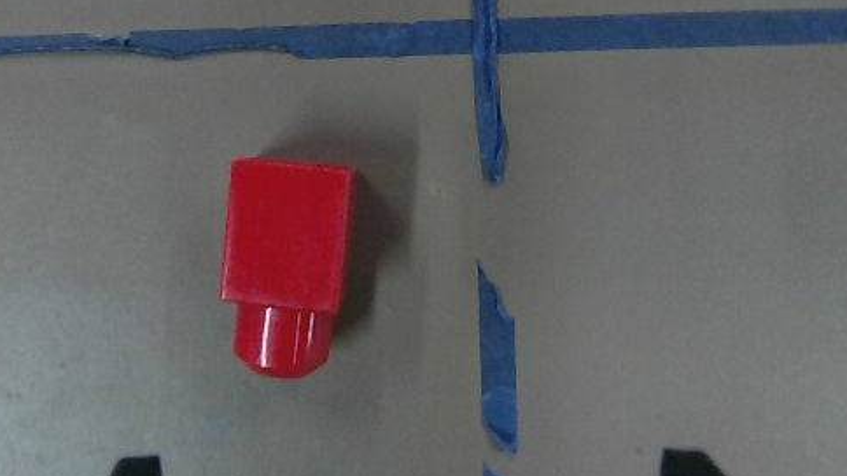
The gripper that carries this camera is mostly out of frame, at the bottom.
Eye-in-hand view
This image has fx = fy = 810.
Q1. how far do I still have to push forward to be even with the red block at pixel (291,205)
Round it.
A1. 2 inches.

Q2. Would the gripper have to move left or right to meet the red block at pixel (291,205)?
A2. Left.

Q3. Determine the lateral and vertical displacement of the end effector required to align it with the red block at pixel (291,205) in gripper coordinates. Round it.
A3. Left by 1 inch, up by 2 inches.

